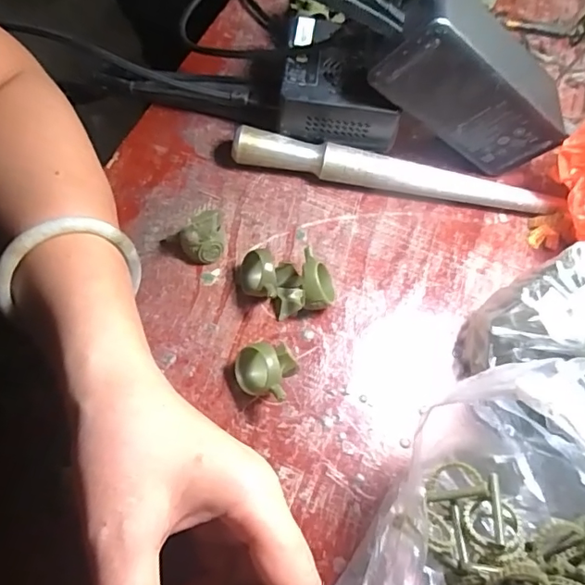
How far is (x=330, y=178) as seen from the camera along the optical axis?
337 millimetres

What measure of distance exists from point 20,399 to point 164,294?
9.2 cm

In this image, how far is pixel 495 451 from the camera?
0.247 m

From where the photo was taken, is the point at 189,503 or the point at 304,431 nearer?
the point at 189,503

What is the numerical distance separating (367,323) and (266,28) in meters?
0.254

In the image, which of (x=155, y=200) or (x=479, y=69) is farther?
(x=155, y=200)

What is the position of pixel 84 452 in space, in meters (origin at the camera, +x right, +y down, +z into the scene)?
(-0.076, 0.058, 0.189)

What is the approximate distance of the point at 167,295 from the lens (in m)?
0.306

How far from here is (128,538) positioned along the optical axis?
17.7 cm

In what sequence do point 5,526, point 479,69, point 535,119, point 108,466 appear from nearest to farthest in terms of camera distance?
point 108,466
point 5,526
point 479,69
point 535,119

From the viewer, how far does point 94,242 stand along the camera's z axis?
0.840 feet

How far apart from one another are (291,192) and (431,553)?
223 mm

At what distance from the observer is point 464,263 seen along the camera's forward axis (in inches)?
13.02

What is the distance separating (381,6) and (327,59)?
0.063 meters

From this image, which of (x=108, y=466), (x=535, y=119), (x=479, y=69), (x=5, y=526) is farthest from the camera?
(x=535, y=119)

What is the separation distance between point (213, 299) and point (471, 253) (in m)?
0.167

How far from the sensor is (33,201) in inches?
10.18

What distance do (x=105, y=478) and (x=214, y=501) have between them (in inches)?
1.56

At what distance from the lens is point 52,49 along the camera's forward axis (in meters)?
0.352

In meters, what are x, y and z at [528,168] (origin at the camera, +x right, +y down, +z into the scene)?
(0.164, -0.087, 0.363)

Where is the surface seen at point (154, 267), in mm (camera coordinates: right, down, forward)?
(-83, -15, 312)

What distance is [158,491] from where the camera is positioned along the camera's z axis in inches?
7.30

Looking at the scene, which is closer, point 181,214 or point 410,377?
point 410,377
